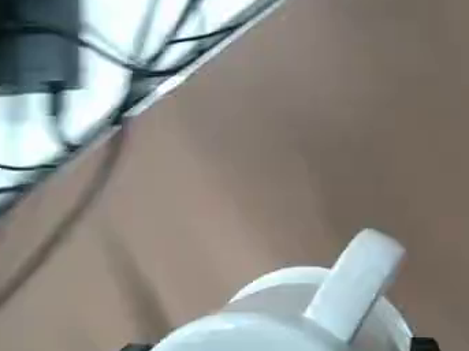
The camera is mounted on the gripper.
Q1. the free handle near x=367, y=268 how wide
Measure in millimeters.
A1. It's about 13 mm across.

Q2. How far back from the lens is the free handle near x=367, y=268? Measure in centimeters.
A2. Close to 13.1 cm.

